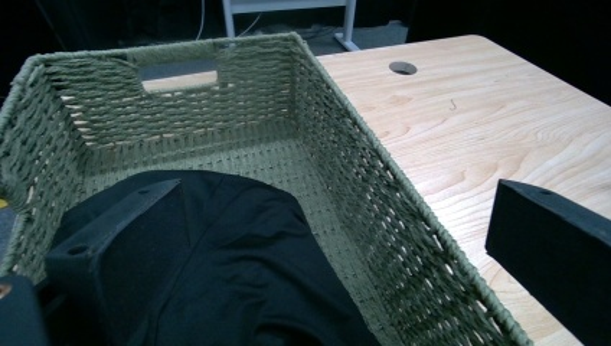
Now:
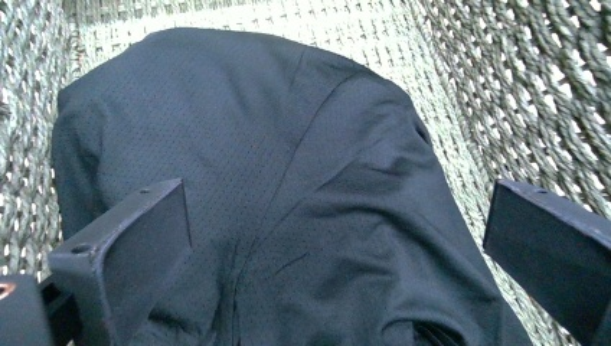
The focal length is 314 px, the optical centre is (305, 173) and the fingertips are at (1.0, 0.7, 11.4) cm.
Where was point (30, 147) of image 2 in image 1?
[39, 242]
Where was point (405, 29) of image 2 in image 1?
[299, 161]
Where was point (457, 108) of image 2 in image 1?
[333, 204]
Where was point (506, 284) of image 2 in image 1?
[374, 318]
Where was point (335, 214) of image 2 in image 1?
[230, 262]
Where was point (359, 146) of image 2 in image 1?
[252, 225]
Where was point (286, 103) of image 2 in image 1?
[206, 204]
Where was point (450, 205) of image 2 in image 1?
[320, 261]
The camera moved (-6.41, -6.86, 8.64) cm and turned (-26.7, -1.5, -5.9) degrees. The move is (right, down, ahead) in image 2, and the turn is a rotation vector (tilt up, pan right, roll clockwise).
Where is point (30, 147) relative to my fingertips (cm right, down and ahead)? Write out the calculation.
In image 1: (39, 242)
Lens distortion: small
Without the rotation = (39, 242) rotated by (26.7, 1.5, 5.9) degrees = (48, 65)
Disparity in y = 65 − 147 = -82 px
Pixels from centre = 65 − 173 = -108 px
Depth = (focal length × move down − pixels from centre × move ahead) ÷ disparity = (314 × (-6.86) − (-108) × 8.64) ÷ (-82) = (-2154.04 − (-933.12)) ÷ (-82) = -1220.92 ÷ (-82) = 14.9 cm
Right of the camera ≈ -13.2 cm
Down from the camera ≈ -1.2 cm
Offset = (right, down, depth) − fingertips = (-13.2, -1.2, 14.9) − (1.0, 0.7, 11.4) = (-14.2, -1.9, 3.5) cm
Between the fingers? no
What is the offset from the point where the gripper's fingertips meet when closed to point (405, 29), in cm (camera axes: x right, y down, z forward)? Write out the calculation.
In image 1: (299, 161)
Lens distortion: small
Without the rotation = (299, 161) rotated by (26.7, 1.5, 5.9) degrees = (317, 0)
Disparity in x = 317 − 405 = -88 px
Pixels from centre = 317 − 305 = 12 px
Depth = (focal length × move right − pixels from centre × move ahead) ÷ disparity = (314 × (-6.41) − 12 × 8.64) ÷ (-88) = (-2012.74 − 103.68) ÷ (-88) = -2116.42 ÷ (-88) = 24.1 cm
Right of the camera = (x − centre x) × depth ÷ focal length = (405 − 305) × 24.1 ÷ 314 = 7.7 cm
Down from the camera = (y − centre y) × depth ÷ focal length = (29 − 173) × 24.1 ÷ 314 = -11.1 cm
Offset = (right, down, depth) − fingertips = (7.7, -11.1, 24.1) − (1.0, 0.7, 11.4) = (6.7, -11.8, 12.7) cm
Between the fingers? no
